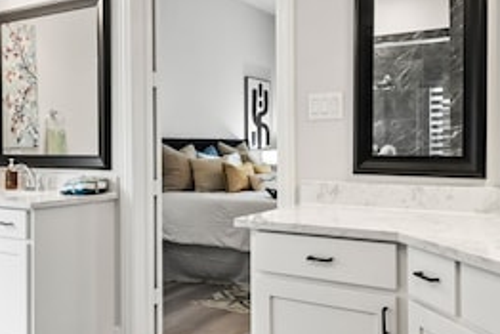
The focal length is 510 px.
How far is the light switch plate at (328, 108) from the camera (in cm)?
226.9
